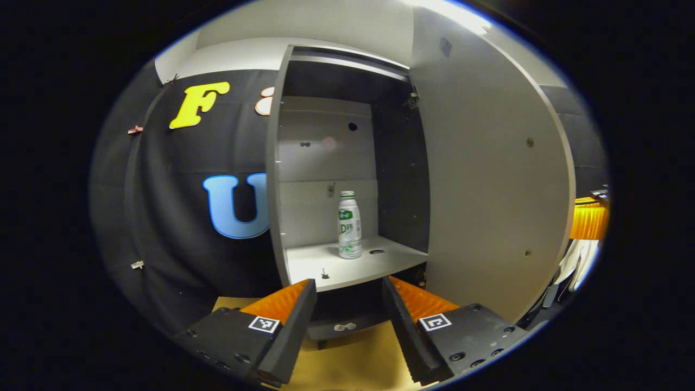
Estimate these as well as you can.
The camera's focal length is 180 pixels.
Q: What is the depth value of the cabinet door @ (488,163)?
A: About 9.6 in
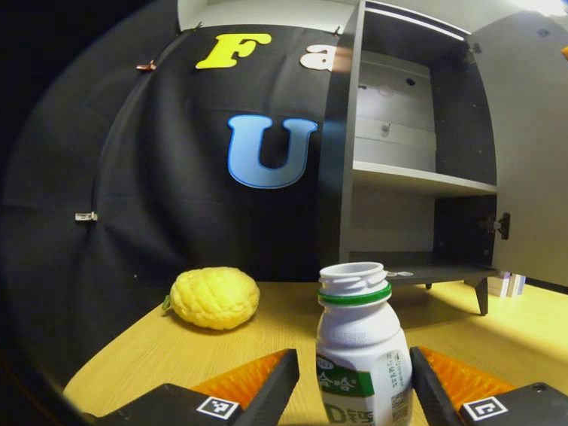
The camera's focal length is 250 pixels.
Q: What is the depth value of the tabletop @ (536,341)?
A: About 7.7 in
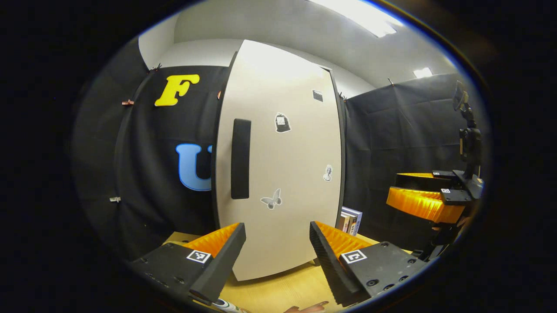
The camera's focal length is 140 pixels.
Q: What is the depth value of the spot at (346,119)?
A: About 52.9 in
